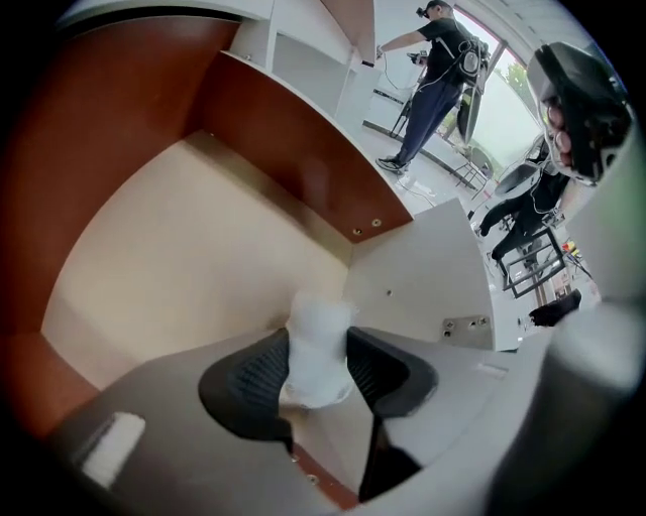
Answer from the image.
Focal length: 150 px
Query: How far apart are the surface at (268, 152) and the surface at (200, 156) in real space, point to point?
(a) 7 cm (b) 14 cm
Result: (a) 7 cm
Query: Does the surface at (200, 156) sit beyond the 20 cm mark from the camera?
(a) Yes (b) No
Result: (b) No
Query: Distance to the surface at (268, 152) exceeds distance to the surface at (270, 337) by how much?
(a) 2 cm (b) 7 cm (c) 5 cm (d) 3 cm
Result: (c) 5 cm
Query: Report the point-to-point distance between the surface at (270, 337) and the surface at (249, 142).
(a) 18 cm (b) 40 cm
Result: (a) 18 cm
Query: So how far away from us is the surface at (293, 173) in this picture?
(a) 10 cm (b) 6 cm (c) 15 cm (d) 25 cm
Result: (c) 15 cm
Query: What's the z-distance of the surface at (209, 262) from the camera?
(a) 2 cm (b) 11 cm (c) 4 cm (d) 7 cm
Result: (b) 11 cm
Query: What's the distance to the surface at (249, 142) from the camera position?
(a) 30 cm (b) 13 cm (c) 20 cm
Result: (b) 13 cm
